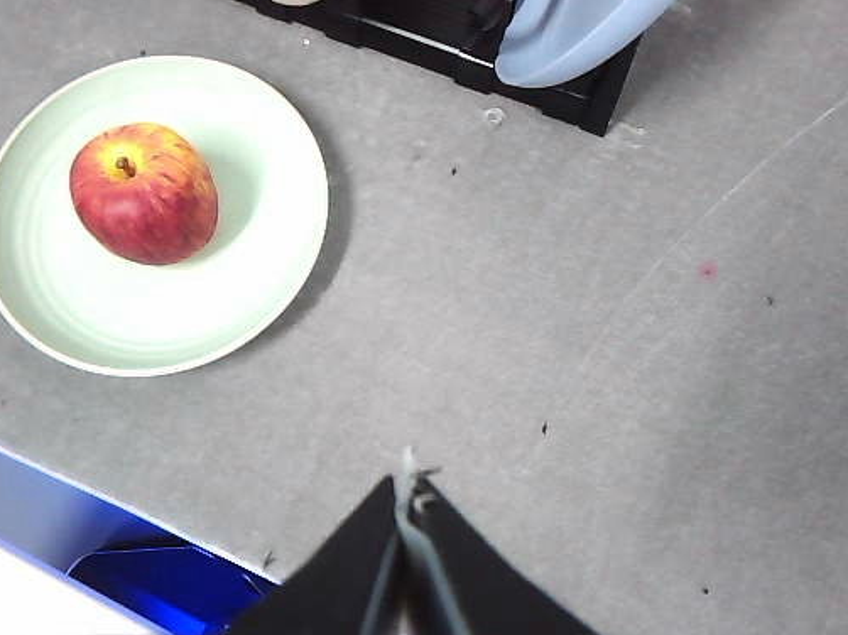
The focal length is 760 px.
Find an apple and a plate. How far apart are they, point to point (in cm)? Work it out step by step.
Apple: at (142, 193), depth ≈ 38.3 cm
Plate: at (250, 267), depth ≈ 43.8 cm
Gap across the image ≈ 5.3 cm
Depth gap = 43.8 - 38.3 = 5.5 cm
Total distance = sqrt(gap across the image^2 + depth gap^2) = sqrt(5.3^2 + 5.5^2) = 7.6 cm
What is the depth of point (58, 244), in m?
0.442
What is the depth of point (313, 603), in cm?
8.6
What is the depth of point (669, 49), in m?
0.479
